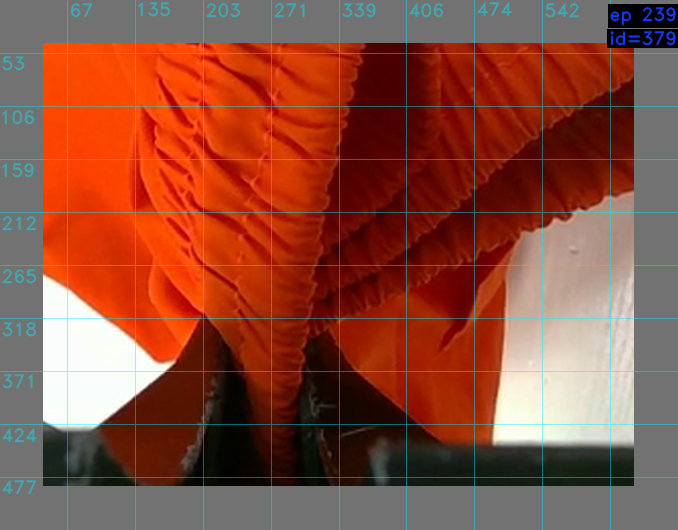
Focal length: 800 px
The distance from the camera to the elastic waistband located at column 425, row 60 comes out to thirteen centimetres.
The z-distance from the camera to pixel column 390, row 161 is fourteen centimetres.
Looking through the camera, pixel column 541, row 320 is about thirty-five centimetres away.
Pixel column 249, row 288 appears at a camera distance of eleven centimetres.
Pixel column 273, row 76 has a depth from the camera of eleven centimetres.
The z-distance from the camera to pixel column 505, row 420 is thirty-eight centimetres.
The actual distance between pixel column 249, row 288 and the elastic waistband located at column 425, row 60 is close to five centimetres.
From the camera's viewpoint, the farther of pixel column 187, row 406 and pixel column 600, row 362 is pixel column 600, row 362.
